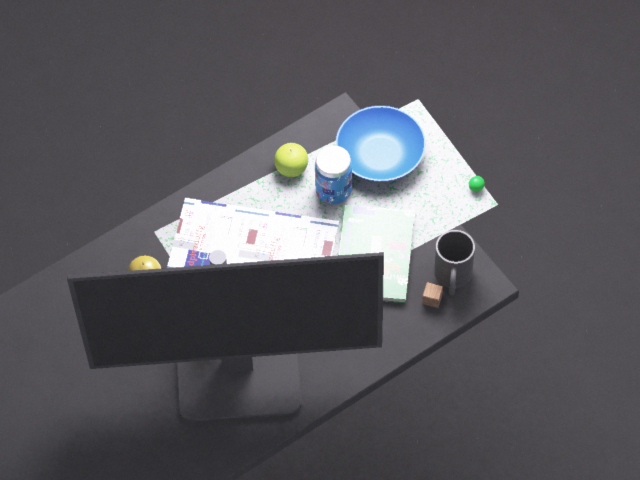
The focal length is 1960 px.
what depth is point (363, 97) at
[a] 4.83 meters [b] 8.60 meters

a

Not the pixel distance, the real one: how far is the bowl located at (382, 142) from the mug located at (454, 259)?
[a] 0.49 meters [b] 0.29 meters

b

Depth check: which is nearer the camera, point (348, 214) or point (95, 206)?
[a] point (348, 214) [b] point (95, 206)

a

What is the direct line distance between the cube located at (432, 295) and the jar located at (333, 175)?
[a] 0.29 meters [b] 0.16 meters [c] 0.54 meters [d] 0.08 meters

a

